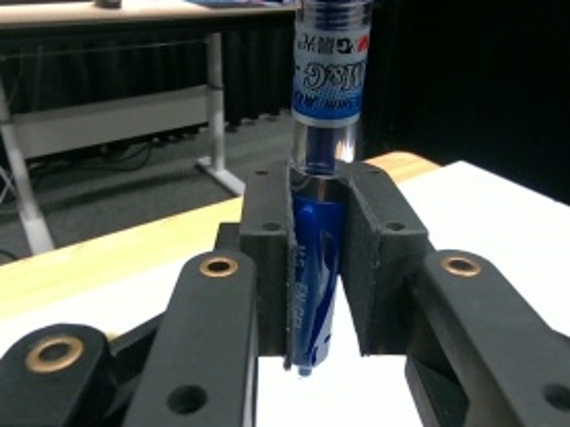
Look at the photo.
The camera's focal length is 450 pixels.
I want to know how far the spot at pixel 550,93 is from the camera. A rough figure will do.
Roughly 1.0 meters from the viewpoint.
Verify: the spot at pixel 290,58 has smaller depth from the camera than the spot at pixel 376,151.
no
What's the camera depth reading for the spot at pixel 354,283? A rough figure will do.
The camera is 0.1 meters from the spot at pixel 354,283.
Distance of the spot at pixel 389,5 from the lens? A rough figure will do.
It's about 1.3 meters away.
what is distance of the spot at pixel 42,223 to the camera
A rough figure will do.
About 1.6 meters.
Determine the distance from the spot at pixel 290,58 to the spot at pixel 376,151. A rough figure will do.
Looks like 1.2 meters.
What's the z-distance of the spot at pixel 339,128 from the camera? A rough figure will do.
Estimated at 0.1 meters.
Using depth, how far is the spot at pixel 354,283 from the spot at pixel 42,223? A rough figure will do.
About 1.7 meters apart.
